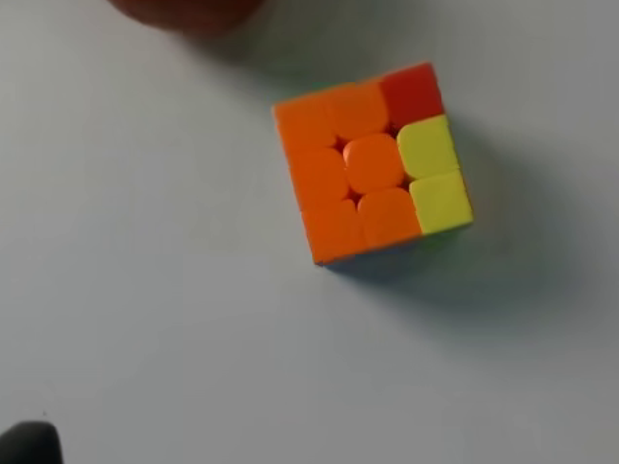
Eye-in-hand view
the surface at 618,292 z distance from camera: 0.310 m
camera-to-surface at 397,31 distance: 0.324 m
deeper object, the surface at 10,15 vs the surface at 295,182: the surface at 10,15
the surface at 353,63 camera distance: 0.324 m
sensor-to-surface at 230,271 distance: 0.321 m
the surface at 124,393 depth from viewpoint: 0.320 m
